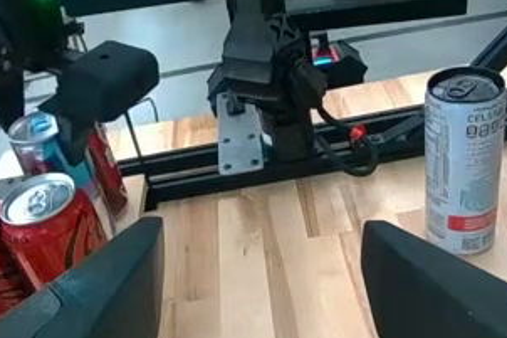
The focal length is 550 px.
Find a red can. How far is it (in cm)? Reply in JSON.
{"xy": [51, 224], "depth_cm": 35.8}
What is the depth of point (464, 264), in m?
0.08
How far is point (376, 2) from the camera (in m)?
0.82
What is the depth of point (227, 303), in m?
0.48
